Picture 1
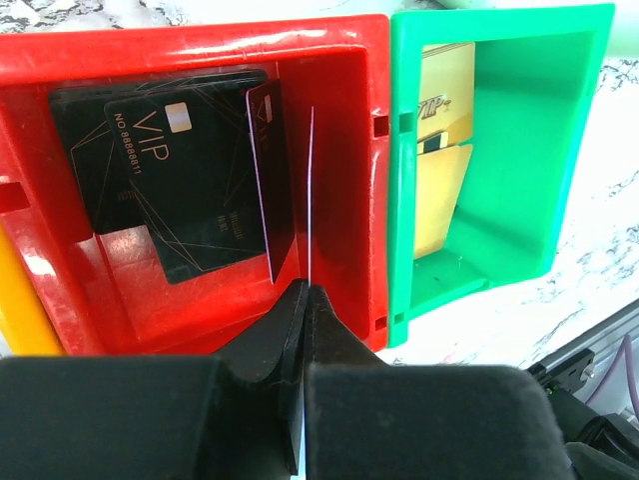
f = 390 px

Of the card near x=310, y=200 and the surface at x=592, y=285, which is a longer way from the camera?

surface at x=592, y=285

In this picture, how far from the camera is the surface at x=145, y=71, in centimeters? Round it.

10

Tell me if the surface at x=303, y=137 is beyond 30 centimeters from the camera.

No.

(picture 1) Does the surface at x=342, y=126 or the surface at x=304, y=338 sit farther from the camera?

surface at x=342, y=126

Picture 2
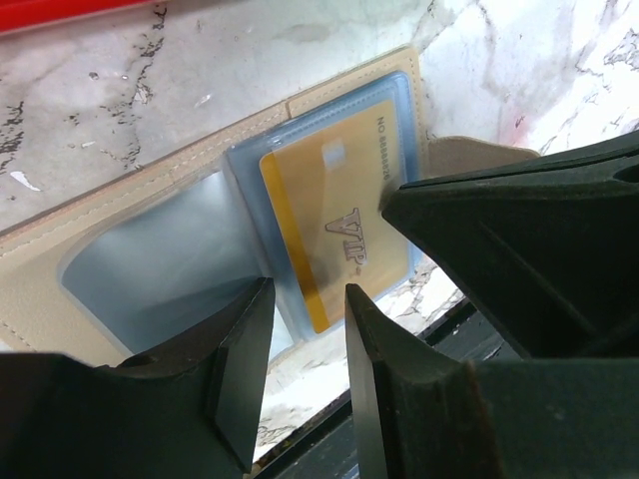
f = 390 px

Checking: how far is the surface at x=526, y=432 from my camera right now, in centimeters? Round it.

3

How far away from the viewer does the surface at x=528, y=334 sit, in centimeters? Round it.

12

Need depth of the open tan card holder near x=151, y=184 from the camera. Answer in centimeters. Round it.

11

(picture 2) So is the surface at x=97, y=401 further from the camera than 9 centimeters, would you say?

No.

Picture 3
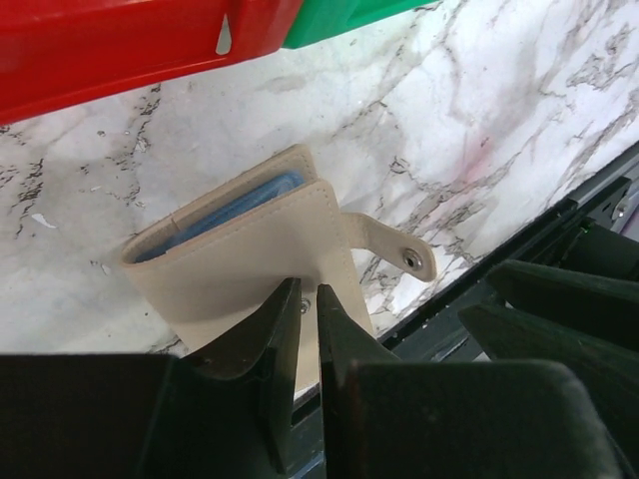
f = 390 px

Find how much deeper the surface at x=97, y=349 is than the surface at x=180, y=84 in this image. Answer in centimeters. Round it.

3

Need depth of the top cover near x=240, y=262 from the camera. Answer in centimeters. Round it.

14

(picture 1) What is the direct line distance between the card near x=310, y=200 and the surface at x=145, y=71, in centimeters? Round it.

10

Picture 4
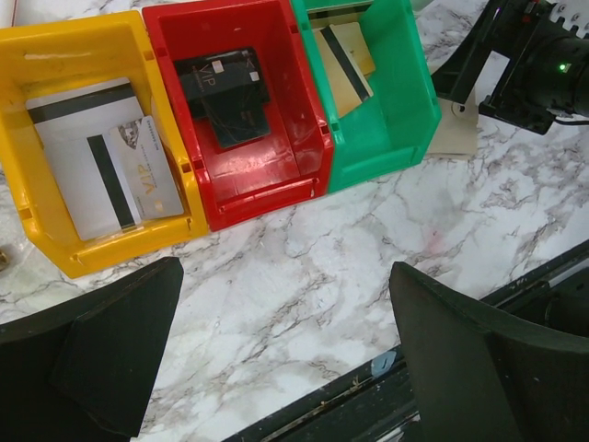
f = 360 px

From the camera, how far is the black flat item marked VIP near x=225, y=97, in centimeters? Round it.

34

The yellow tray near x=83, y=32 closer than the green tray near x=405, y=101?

Yes.

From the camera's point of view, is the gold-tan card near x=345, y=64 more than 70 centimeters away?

No.

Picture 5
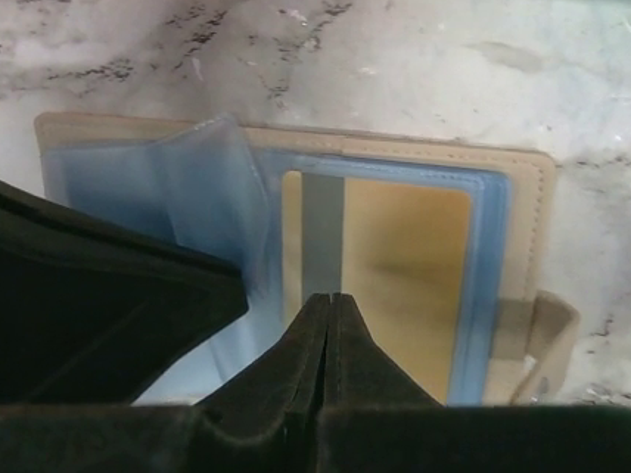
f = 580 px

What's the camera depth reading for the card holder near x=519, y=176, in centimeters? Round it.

15

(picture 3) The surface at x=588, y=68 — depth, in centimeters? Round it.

26

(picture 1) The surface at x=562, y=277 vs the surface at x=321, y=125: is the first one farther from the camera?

Yes.

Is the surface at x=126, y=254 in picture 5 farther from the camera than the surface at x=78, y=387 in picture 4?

Yes.

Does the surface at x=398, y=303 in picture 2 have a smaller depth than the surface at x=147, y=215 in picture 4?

Yes.

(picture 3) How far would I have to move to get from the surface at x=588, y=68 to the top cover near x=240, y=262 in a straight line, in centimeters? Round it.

27

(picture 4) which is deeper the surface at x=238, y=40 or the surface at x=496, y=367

surface at x=238, y=40

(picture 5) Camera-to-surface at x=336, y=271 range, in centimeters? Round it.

18

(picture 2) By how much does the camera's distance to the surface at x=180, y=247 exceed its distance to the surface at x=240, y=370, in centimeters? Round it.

4

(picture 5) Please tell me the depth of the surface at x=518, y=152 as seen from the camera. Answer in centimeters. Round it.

15

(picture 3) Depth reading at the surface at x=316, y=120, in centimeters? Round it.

15

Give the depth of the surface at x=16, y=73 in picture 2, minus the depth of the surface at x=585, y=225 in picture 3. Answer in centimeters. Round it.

-28

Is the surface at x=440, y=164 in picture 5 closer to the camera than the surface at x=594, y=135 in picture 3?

Yes.

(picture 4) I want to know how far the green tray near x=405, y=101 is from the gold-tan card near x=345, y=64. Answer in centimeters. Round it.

7

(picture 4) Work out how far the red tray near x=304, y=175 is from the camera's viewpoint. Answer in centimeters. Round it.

36

